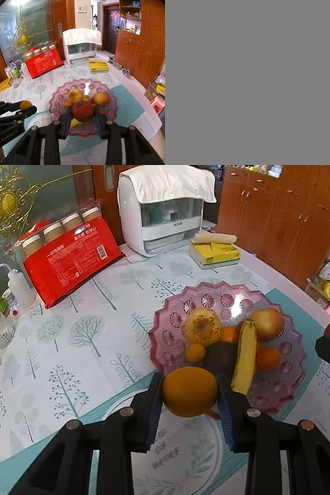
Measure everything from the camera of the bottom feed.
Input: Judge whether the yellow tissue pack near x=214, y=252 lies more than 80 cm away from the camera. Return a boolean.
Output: false
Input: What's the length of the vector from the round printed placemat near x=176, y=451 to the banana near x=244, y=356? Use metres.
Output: 0.183 m
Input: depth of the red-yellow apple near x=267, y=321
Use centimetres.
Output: 27.5 cm
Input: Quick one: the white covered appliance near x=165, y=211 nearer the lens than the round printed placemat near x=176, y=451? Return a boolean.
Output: false
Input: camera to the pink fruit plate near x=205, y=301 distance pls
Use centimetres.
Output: 36.8 cm
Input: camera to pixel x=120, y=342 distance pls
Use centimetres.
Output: 36.9 cm
